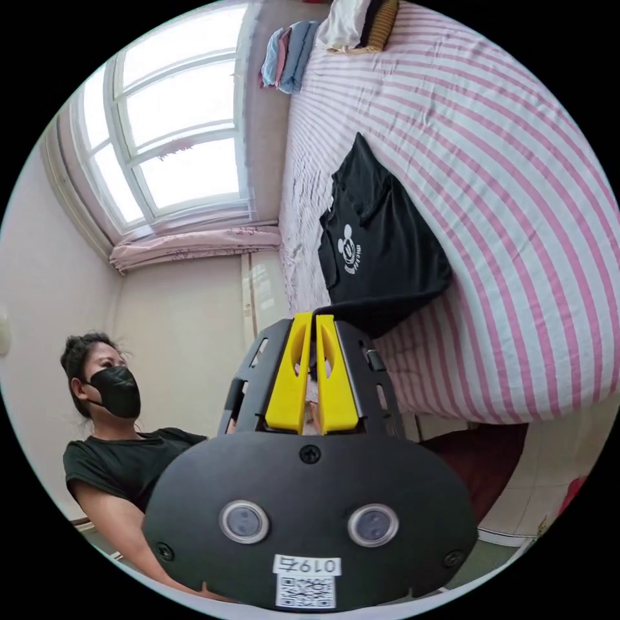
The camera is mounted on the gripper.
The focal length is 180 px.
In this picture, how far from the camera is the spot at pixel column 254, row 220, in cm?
238.0cm

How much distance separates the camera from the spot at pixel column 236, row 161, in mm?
1625mm

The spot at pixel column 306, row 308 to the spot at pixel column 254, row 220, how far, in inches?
67.8in

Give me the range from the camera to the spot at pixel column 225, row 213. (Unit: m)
2.191m

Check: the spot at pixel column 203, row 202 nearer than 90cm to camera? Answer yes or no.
no

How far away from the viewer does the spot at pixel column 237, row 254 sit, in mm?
2587mm

